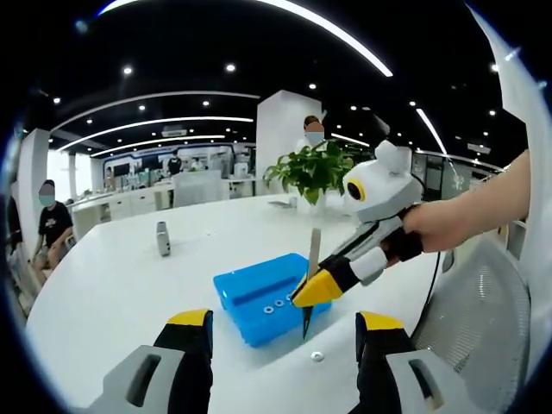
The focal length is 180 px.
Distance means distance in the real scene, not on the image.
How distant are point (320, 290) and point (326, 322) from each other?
12.9 cm

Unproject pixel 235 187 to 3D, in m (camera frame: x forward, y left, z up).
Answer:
(3.626, 1.051, 0.769)

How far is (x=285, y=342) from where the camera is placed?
0.688 feet

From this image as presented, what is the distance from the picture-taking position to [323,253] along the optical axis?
1.543ft

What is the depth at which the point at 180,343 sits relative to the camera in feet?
0.198

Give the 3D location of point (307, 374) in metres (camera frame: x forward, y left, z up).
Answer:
(0.160, -0.026, -0.177)

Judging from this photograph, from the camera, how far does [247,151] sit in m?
4.771

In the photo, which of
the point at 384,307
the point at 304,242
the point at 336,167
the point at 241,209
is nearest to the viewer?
the point at 384,307

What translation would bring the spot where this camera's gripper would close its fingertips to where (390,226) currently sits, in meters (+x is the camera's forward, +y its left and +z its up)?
(0.039, -0.097, 0.057)

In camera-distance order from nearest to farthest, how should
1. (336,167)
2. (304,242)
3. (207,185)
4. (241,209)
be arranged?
1. (304,242)
2. (336,167)
3. (241,209)
4. (207,185)

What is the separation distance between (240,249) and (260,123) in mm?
3512

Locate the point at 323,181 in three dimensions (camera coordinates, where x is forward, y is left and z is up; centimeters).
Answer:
(70.7, -15.3, 17.3)

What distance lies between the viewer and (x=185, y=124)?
3970 mm

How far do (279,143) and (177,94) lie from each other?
2405mm

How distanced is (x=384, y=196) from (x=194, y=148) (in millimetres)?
5449

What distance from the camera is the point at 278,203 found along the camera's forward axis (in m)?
1.029

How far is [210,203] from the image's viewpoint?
41.01 inches

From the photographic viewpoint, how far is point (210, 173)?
1592 mm

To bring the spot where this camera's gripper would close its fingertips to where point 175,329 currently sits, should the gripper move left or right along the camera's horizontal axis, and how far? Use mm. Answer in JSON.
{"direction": "left", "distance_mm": 61}

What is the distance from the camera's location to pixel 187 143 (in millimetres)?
4315

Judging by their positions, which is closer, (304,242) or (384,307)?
(384,307)

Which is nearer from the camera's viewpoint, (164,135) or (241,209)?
(241,209)

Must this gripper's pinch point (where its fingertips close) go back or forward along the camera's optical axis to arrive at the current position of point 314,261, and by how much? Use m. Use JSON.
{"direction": "forward", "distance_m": 0.068}

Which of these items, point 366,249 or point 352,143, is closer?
point 366,249

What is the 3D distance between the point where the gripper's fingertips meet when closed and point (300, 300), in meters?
0.053

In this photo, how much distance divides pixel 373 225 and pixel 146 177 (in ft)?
18.529

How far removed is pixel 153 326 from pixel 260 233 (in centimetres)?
44.1
